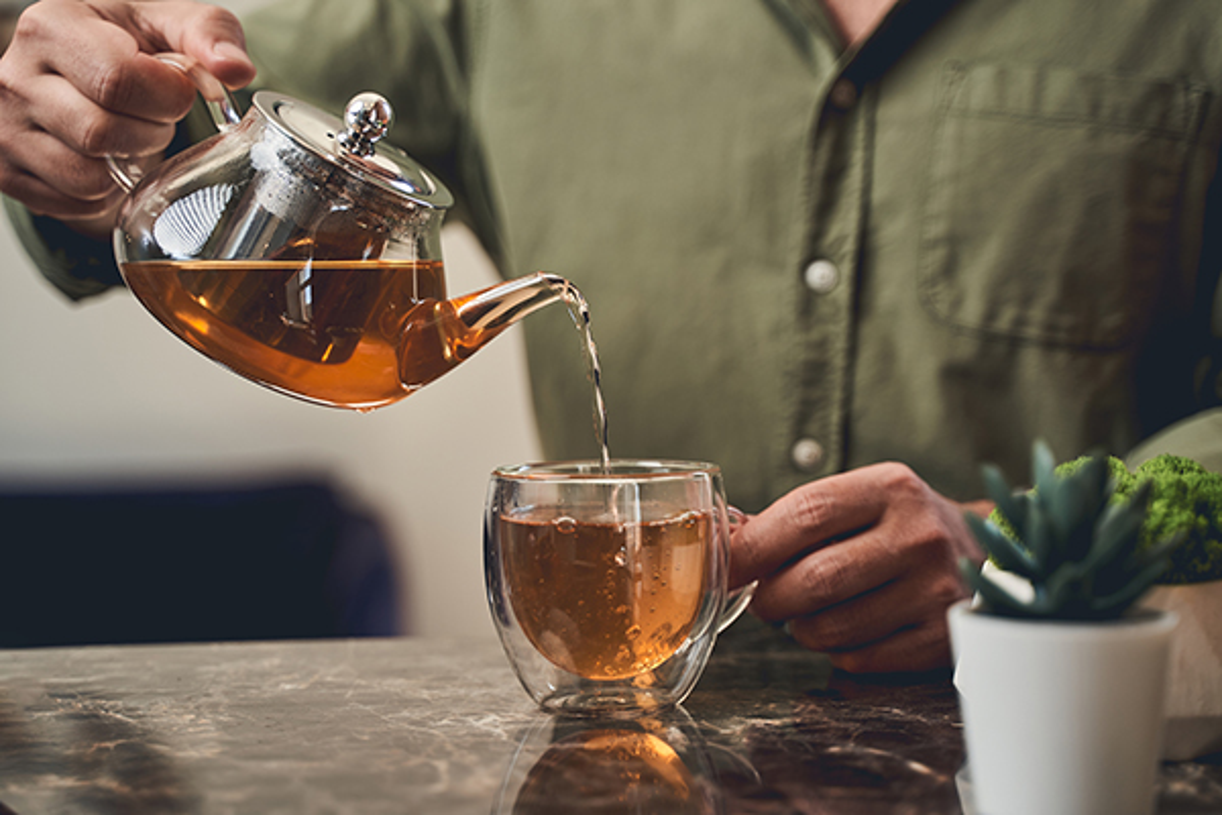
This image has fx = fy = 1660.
the glass teapot or the shirt chest pocket nearer to camera
Answer:
the glass teapot
Ignore everything else; how wide is the double-walled glass cup, in inches?
Answer:
approximately 3.3 inches
Tell me if the shirt chest pocket is wider than 10 inches. Return a boolean.
Answer:
false
Check whether the width of the glass teapot is under 11 inches. Return a boolean.
Answer:
true
what is distance of the double-walled glass cup to the camera
In inches, please.
Answer:
approximately 21.6 inches
Give me the longest visible dimension of the teapot lid. In inches, please.
Answer:
approximately 3.0 inches
